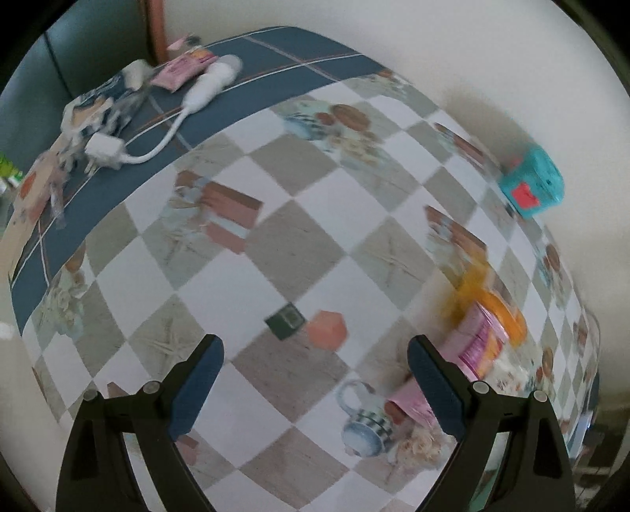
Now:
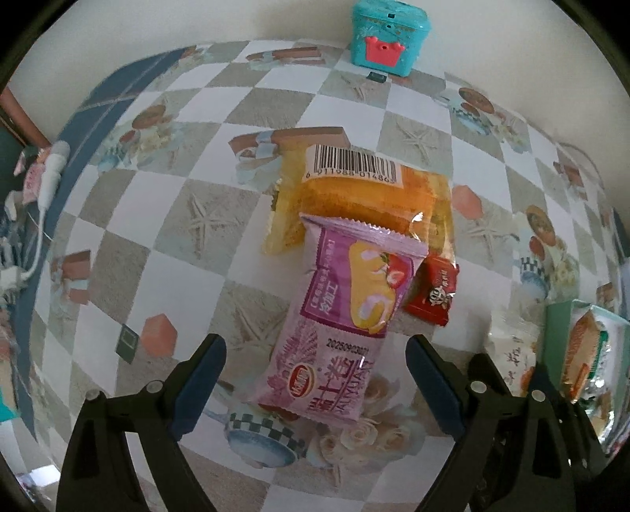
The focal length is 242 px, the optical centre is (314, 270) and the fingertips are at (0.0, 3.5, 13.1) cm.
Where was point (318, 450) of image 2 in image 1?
[397, 449]
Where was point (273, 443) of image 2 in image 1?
[375, 437]
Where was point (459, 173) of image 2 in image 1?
[524, 310]
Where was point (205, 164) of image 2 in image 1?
[405, 212]
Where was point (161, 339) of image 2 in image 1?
[331, 334]
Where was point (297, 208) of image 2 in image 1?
[471, 300]
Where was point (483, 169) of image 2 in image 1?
[536, 312]
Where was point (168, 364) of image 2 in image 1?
[327, 356]
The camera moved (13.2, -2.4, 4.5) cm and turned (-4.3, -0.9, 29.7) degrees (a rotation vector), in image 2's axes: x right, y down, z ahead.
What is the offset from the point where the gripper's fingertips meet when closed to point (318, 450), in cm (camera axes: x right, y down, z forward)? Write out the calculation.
In image 1: (397, 449)
Lens distortion: too large to triangulate
Depth ≈ 11.6 cm
Right of the camera ≈ 0.3 cm
Down from the camera ≈ 10.8 cm
Offset = (right, down, depth) - fingertips = (0.3, 10.8, 11.6) - (0.0, 3.5, 13.1) = (0.3, 7.3, -1.5) cm
Would the fingertips close on that exact spot? no
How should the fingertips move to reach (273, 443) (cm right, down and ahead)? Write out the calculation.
In image 1: (375, 437)
Lens distortion: too large to triangulate
Depth ≈ 11.7 cm
Right of the camera ≈ -2.4 cm
Down from the camera ≈ 10.4 cm
Offset = (right, down, depth) - fingertips = (-2.4, 10.4, 11.7) - (0.0, 3.5, 13.1) = (-2.4, 6.9, -1.4) cm
Would the fingertips close on that exact spot? no
